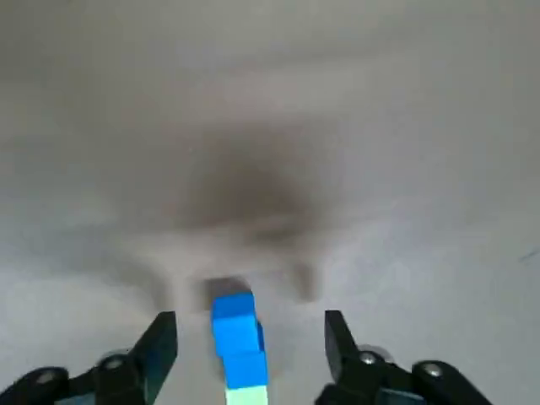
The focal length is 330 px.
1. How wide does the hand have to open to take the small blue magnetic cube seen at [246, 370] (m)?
0.019 m
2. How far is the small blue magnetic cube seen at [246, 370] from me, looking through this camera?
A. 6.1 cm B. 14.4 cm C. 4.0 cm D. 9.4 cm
B
